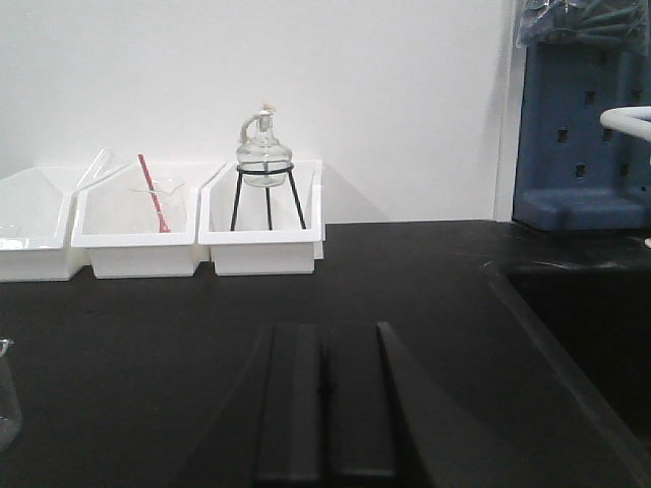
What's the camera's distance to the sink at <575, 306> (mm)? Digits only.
552
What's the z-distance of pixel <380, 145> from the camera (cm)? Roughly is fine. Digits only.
81
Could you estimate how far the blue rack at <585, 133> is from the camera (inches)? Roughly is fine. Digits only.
31
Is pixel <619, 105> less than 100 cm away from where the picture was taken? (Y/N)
Y
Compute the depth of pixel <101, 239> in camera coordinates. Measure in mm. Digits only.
621
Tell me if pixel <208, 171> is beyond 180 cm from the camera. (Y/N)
N
